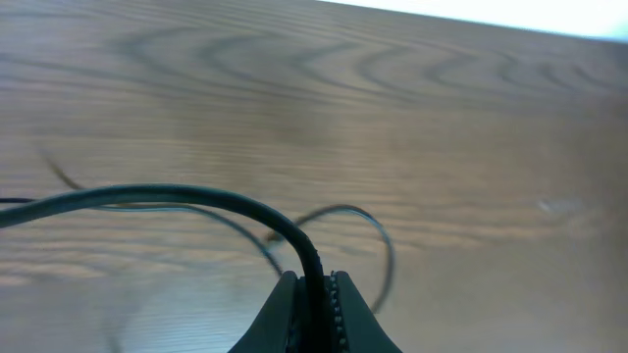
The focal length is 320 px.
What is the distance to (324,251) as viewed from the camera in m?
0.37

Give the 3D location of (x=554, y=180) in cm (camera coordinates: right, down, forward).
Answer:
(36.2, 0.6, 47.8)

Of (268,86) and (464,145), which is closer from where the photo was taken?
(268,86)

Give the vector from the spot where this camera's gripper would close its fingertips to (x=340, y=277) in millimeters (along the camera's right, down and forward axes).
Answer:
(8, -6, -8)

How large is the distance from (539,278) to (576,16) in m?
0.44

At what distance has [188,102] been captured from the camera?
0.37 m

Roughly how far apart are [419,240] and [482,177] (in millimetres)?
138

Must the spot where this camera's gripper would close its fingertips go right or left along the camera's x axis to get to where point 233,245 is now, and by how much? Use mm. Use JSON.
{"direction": "left", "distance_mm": 88}

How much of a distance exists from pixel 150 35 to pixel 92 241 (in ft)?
0.79

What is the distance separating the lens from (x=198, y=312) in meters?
0.32

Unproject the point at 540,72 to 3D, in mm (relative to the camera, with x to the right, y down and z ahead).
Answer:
(374, -175, 526)

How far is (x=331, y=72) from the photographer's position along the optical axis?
42.4cm

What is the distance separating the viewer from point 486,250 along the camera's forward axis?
419 mm

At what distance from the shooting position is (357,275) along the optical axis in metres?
0.37

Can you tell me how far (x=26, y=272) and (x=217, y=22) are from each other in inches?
13.17

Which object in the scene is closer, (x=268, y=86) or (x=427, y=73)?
(x=268, y=86)

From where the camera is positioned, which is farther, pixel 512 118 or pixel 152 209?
pixel 512 118

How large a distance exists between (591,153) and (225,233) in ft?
1.89

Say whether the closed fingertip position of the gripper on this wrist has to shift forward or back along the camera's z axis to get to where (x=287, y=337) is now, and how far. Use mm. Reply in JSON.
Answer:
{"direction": "back", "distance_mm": 31}

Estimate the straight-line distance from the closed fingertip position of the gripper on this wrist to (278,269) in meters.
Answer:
0.27

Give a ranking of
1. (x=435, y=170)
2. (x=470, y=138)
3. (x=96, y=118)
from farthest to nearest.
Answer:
(x=470, y=138) > (x=435, y=170) > (x=96, y=118)

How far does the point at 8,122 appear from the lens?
0.32 m

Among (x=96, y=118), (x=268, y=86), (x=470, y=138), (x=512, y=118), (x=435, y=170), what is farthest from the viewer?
(x=512, y=118)

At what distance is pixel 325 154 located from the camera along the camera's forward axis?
0.39 metres

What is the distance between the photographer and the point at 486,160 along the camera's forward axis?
1.489 ft

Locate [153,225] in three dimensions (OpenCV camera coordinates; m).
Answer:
(-0.168, 0.050, 0.327)

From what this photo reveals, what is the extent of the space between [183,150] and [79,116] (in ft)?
0.36
